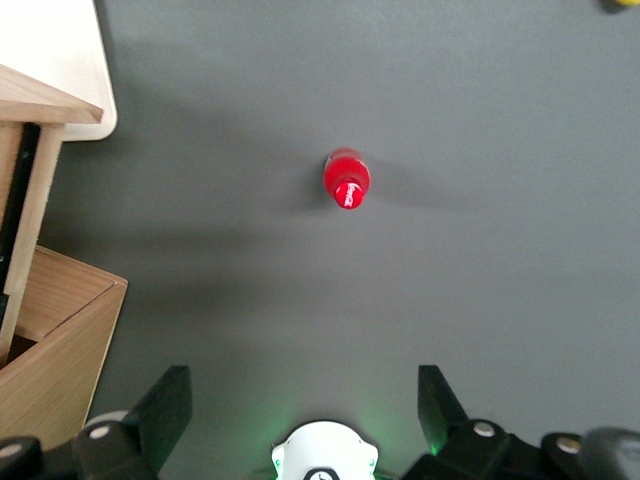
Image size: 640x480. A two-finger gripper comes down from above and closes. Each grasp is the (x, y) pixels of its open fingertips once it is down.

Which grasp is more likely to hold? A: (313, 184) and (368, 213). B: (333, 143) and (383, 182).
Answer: A

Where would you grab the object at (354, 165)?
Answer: [[322, 189], [371, 174]]

